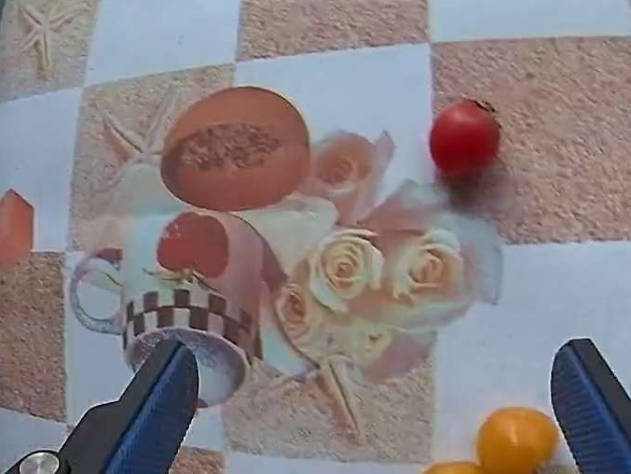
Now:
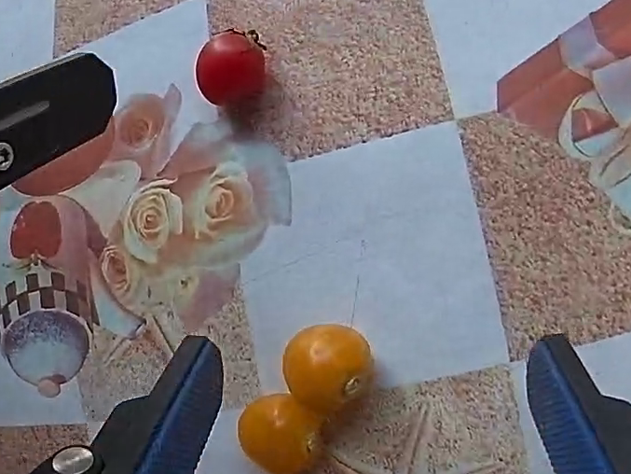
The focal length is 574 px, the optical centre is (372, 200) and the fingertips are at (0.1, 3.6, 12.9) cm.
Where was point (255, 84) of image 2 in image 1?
[485, 160]
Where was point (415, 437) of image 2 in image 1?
out of view
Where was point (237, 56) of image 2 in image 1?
[478, 130]
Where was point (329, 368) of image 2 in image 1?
[528, 450]
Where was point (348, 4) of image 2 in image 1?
[578, 99]
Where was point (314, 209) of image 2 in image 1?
[521, 295]
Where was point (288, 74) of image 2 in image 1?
[512, 155]
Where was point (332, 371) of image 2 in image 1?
[529, 453]
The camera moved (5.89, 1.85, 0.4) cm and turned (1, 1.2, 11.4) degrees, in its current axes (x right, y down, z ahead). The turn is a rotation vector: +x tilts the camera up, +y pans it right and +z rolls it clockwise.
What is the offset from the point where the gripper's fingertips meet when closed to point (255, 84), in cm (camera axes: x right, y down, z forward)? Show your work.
In image 1: (485, 160)
Lens distortion: small
Without the rotation = (485, 160) rotated by (-1, -1.2, -11.4) degrees = (463, 150)
Parallax in x = 463 - 255 = 208 px
Pixels from centre = 463 - 372 = 91 px
Depth = (focal length * move right - pixels from centre * move ahead) / parallax = (574 * 5.89 - 91 * 0.4) / 208 = (3380.86 - 36.4) / 208 = 3344.46 / 208 = 16.1 cm
Right of the camera ~ -3.4 cm
Down from the camera ~ -3.4 cm
Offset = (right, down, depth) - fingertips = (-3.4, -3.4, 16.1) - (0.1, 3.6, 12.9) = (-3.5, -7.0, 3.2) cm
Between the fingers? no
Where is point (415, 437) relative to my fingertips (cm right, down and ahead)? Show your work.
In image 1: out of view, so can't triangulate
Depth by eye ~ 13.8 cm
Right of the camera ~ 1.1 cm
Down from the camera ~ 6.1 cm
Offset = (right, down, depth) - fingertips = (1.1, 6.1, 13.8) - (0.1, 3.6, 12.9) = (1.0, 2.5, 0.9) cm
Between the fingers? no
